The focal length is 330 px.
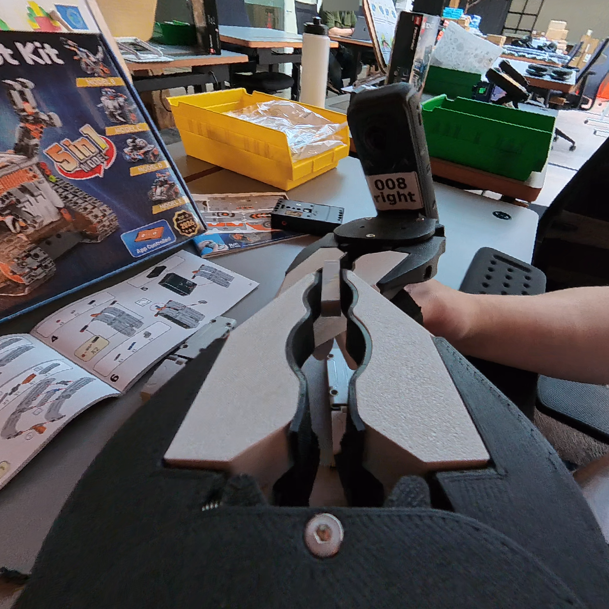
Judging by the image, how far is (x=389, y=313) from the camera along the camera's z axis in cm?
10.3

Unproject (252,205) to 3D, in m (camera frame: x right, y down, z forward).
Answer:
(-0.082, -0.164, 0.559)

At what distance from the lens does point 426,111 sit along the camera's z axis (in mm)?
725

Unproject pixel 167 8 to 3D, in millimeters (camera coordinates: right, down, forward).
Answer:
(-1462, -3231, 3764)

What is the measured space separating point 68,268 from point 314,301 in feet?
1.026

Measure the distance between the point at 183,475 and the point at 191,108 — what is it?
70.8 cm

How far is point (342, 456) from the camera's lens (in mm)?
245

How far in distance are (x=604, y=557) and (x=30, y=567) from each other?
0.280 metres

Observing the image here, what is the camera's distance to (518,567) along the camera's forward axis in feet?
0.144

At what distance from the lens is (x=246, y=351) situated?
0.093 m

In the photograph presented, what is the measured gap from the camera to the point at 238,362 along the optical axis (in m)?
0.090

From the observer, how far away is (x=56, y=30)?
433 millimetres

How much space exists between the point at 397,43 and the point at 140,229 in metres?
1.155

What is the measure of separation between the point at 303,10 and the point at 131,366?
5532 mm

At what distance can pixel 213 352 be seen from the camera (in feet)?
0.308

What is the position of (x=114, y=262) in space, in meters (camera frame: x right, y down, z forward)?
(-0.193, -0.043, 0.360)

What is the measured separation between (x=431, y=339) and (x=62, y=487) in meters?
0.269

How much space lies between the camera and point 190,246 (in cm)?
46.3
